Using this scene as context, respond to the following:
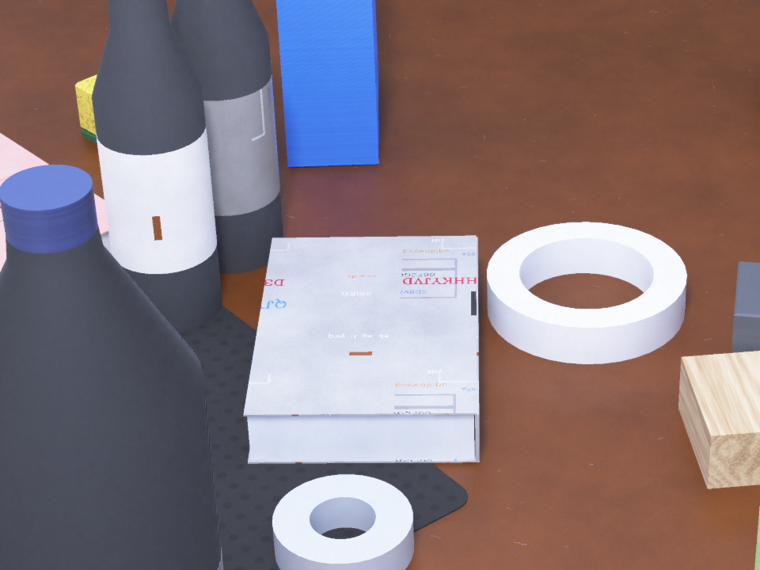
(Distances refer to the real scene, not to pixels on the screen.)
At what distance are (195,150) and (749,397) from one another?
0.324 metres

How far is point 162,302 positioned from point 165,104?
122mm

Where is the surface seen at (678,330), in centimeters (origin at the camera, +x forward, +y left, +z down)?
(111.0, -16.7, 2.5)

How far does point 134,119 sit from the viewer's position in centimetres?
105.2

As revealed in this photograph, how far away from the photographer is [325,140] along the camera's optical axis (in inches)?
50.11

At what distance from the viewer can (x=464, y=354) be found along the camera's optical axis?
1.041 metres

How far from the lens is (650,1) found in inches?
58.44

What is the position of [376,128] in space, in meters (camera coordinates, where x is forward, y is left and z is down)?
(1.268, 0.002, -0.100)

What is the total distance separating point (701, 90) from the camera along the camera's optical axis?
1.357 m

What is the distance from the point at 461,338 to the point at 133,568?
0.409 metres

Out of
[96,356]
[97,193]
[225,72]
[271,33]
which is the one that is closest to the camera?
[96,356]

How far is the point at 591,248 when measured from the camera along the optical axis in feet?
3.790

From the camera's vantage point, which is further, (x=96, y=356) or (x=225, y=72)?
(x=225, y=72)

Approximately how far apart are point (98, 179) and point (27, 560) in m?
0.640

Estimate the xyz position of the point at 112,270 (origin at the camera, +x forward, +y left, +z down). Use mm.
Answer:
(651, 88, -5)

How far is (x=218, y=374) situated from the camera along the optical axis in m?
1.088

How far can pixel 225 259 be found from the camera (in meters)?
1.173

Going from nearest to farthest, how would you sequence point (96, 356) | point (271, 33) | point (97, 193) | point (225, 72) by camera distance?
1. point (96, 356)
2. point (225, 72)
3. point (97, 193)
4. point (271, 33)

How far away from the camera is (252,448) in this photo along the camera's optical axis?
3.335 feet

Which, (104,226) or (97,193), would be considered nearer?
(104,226)

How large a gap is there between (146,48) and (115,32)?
0.062ft

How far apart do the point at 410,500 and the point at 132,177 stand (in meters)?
0.238
